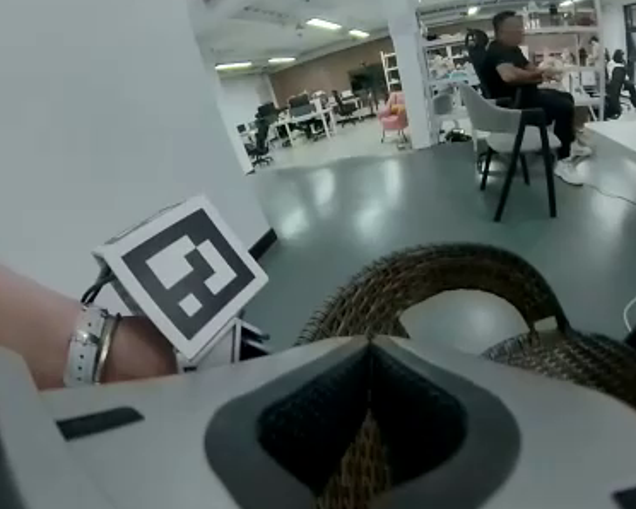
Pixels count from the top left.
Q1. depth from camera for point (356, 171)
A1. 267.1 centimeters

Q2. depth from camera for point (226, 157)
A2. 153.2 centimeters

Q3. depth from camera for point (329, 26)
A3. 383.0 centimeters

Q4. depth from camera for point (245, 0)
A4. 234.9 centimeters

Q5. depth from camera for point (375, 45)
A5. 465.8 centimeters

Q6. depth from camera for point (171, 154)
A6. 120.9 centimeters

